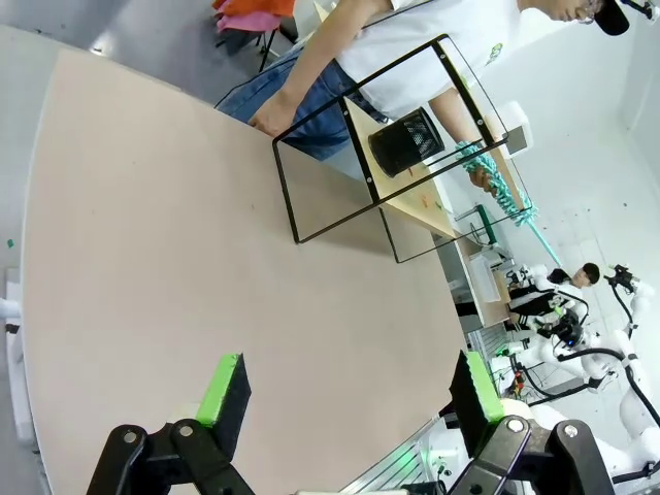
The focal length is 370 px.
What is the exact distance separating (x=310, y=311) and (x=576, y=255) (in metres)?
3.968

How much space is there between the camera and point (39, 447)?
199 mm

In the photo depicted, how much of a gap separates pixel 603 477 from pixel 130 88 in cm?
59.1

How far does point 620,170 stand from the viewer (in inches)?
129.62

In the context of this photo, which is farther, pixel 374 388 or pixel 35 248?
pixel 374 388

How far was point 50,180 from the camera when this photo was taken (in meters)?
0.292

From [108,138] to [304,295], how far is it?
37.2 centimetres

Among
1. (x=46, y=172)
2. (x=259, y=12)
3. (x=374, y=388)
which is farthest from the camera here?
(x=259, y=12)

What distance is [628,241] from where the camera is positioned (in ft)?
10.448

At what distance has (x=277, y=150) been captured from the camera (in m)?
0.673

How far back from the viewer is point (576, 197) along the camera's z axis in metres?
3.565

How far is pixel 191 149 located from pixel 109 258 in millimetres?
230

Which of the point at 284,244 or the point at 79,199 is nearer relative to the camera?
the point at 79,199

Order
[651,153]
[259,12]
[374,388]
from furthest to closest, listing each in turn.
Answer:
[651,153] > [259,12] > [374,388]

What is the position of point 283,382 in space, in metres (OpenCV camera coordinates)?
(-0.072, 0.153, 0.474)

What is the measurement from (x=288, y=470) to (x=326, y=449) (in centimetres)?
8.7

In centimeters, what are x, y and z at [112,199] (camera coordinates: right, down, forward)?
(-24.8, -7.4, 35.6)

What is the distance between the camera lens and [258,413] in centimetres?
41.6

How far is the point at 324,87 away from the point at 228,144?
0.943 feet

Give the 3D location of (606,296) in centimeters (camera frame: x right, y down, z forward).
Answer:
(275.0, 30.4, 310.6)

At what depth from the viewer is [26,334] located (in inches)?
9.04

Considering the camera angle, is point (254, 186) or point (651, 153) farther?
point (651, 153)

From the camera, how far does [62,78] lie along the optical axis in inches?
12.91
